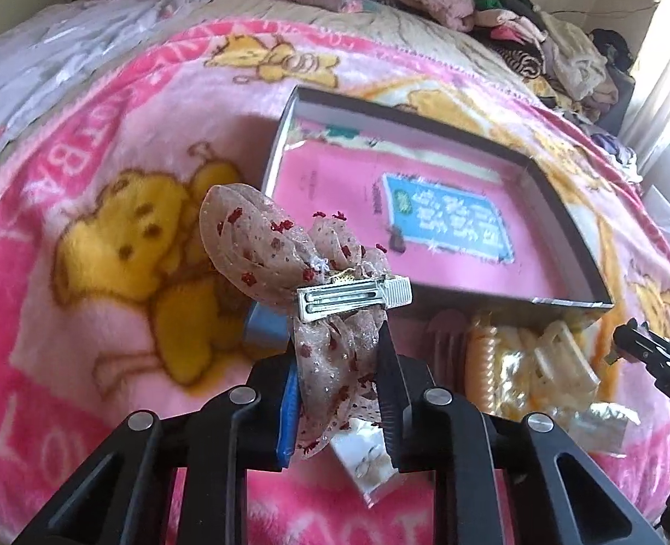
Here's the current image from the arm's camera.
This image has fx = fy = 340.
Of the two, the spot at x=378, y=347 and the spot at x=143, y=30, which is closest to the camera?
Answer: the spot at x=378, y=347
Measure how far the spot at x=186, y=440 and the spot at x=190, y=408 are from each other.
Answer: about 3.8 inches
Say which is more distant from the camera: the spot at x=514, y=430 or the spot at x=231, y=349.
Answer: the spot at x=231, y=349
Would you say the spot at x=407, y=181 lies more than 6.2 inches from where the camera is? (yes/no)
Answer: yes
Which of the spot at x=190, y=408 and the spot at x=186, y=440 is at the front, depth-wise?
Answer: the spot at x=186, y=440
